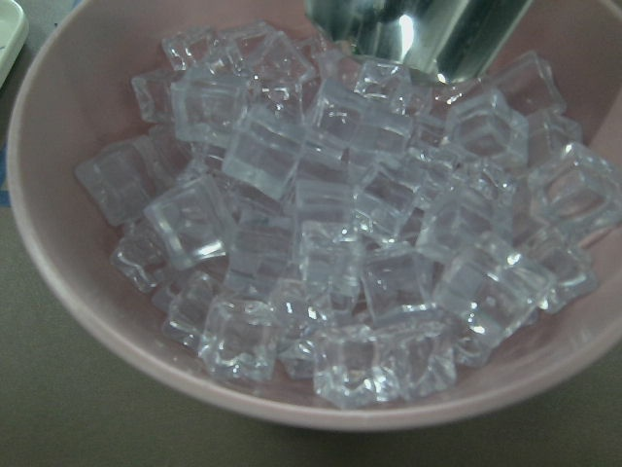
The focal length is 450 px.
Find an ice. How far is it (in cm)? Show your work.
Position in the image: (190, 219)
Opposite edges: (174, 187), (207, 258)
Size in the image = sqrt((207 - 174)^2 + (258 - 187)^2) = 78 px
True size: about 2.8 cm
Distance = focal length * true size / size in the image = 450 * 2.8 / 78 = 16.2 cm
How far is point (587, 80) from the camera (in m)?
0.172
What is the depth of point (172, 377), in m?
0.098
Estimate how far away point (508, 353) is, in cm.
13.9
